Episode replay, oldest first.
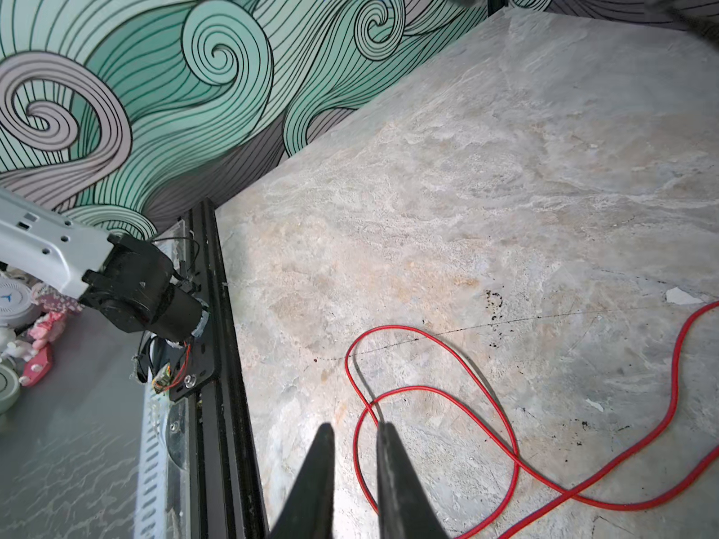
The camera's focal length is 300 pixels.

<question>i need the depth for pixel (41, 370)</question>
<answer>52.2 centimetres</answer>
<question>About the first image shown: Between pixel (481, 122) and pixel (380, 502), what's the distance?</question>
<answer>49.8 centimetres</answer>
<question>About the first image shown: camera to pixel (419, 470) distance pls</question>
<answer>25.7 centimetres</answer>
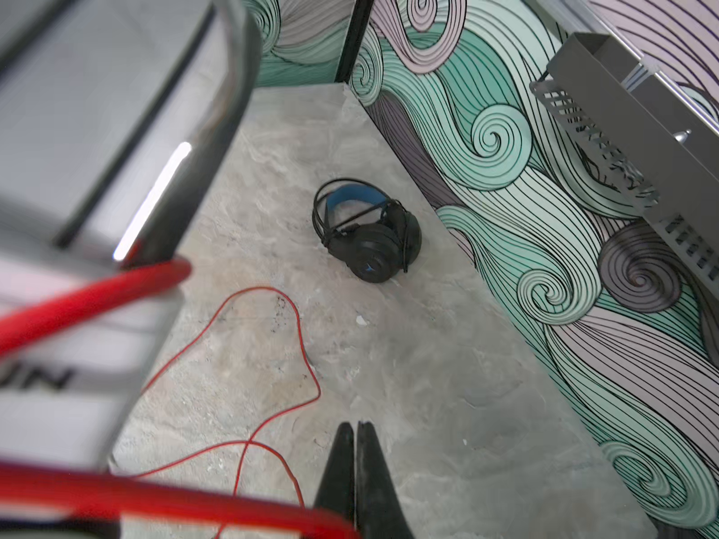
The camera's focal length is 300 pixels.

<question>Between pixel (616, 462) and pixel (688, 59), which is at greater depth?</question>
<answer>Pixel (616, 462)</answer>
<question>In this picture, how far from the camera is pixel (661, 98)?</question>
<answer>37.4 centimetres</answer>
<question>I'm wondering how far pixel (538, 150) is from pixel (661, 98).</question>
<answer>17.5 centimetres</answer>
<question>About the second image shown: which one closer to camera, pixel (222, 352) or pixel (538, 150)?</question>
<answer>Pixel (222, 352)</answer>
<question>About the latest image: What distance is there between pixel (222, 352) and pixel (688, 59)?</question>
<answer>69.5 centimetres</answer>
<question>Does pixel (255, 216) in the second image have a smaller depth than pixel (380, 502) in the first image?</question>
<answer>Nope</answer>
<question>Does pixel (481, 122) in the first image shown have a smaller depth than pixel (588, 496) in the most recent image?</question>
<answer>Yep</answer>
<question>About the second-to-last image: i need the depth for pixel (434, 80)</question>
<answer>56.7 centimetres</answer>
